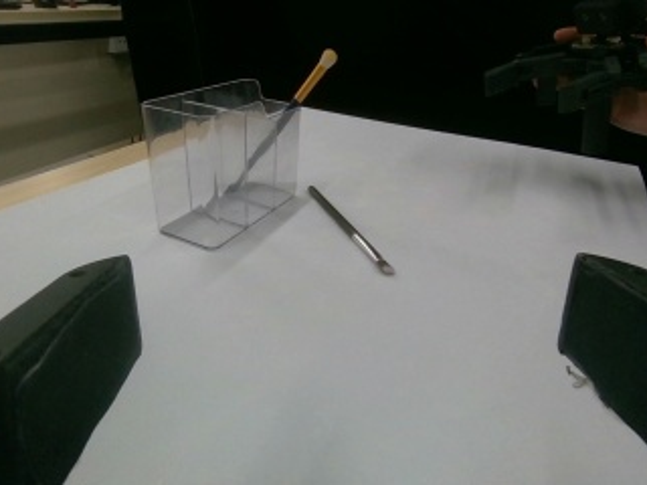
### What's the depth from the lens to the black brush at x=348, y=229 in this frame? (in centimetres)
36.1 cm

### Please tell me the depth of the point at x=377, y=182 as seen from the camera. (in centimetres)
46.6 cm

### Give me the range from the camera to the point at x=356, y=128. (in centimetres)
63.6 cm

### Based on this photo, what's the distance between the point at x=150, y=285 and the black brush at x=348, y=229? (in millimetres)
160 mm

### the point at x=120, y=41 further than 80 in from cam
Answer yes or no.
no

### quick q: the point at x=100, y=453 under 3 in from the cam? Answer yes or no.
no

